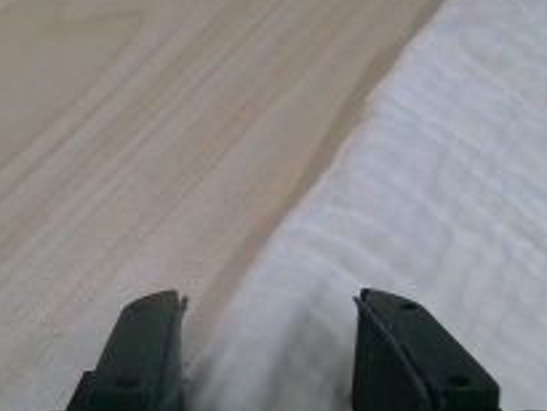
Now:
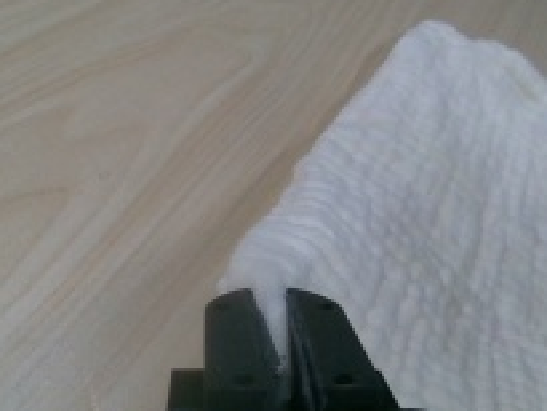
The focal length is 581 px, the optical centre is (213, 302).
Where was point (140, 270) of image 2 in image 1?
[219, 83]
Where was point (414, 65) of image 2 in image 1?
out of view
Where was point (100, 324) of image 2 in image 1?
[182, 129]
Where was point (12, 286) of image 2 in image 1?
[95, 94]
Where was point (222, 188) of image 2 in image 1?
[299, 10]
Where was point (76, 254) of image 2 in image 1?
[155, 68]
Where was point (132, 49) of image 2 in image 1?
out of view
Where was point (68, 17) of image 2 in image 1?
out of view
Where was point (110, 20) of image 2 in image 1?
out of view
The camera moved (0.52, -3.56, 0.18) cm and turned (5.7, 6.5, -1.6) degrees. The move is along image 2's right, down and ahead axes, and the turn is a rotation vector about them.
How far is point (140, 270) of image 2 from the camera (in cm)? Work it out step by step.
Same point in image 1: (219, 83)
Lens distortion: small
Without the rotation = (219, 83) rotated by (-5.7, -6.5, 1.6) degrees = (159, 145)
Shift in y = 145 − 270 = -125 px
Pixels from centre = 145 − 302 = -157 px
Depth = (focal length × move down − pixels from centre × move ahead) ÷ shift = (581 × (-3.56) − (-157) × 0.18) ÷ (-125) = (-2068.36 − (-28.26)) ÷ (-125) = -2040.1 ÷ (-125) = 16.3 cm
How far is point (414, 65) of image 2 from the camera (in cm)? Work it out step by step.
Same point in image 1: out of view, so can't triangulate
Depth ≈ 26.1 cm
